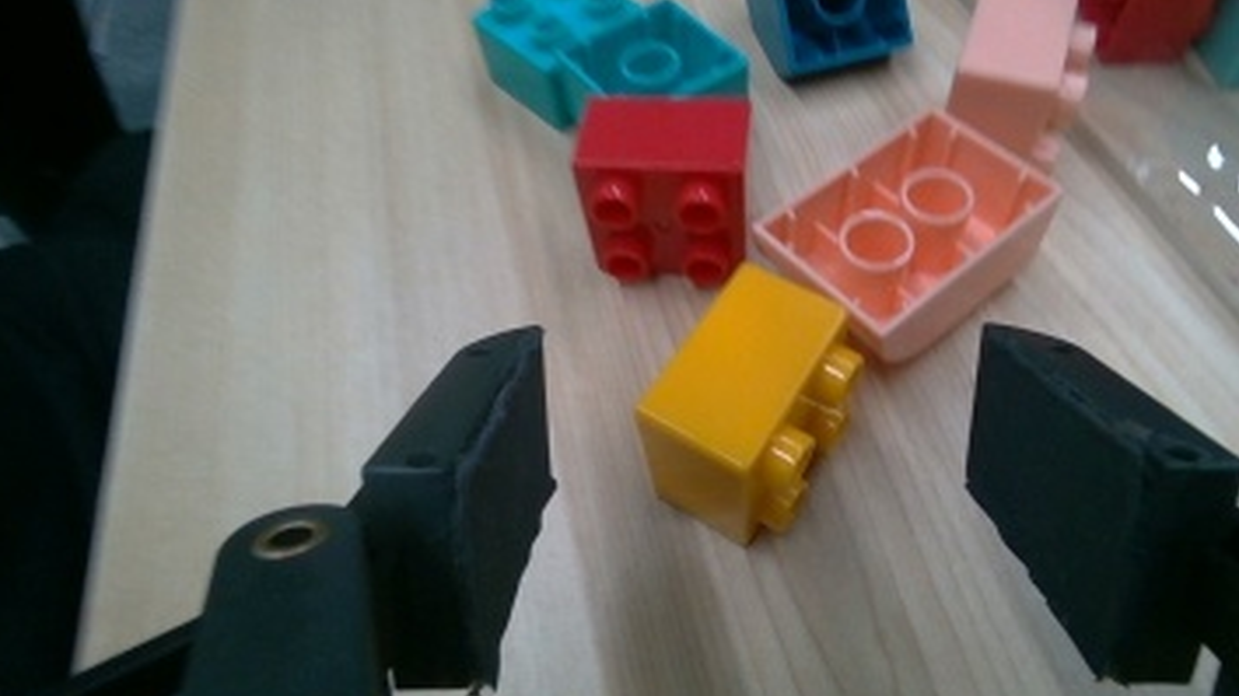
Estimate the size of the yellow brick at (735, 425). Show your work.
Real size ≈ 4.1 cm
Opposite edges: (688, 511), (810, 291)
Apparent size = √((810 - 688)² + (511 - 291)²) = 252 px
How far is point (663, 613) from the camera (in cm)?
12.3
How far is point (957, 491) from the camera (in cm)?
13.1
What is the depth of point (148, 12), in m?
1.283
